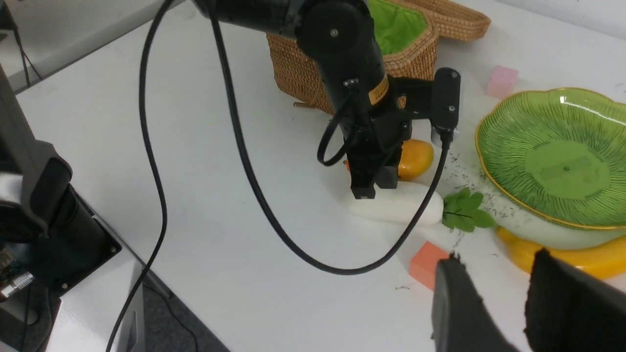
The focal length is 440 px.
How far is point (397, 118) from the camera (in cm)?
42.0
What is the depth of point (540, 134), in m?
0.648
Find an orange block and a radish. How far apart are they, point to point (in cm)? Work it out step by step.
Orange block: pixel (427, 261), depth ≈ 50.2 cm
Radish: pixel (393, 208), depth ≈ 55.6 cm
Gap across the image ≈ 6.5 cm
Depth gap = 55.6 − 50.2 = 5.4 cm
Distance = √(gap across the image² + depth gap²) = √(6.5² + 5.4²) = 8.5 cm
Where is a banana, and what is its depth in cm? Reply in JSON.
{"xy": [596, 259], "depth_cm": 48.5}
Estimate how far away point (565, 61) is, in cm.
75.4
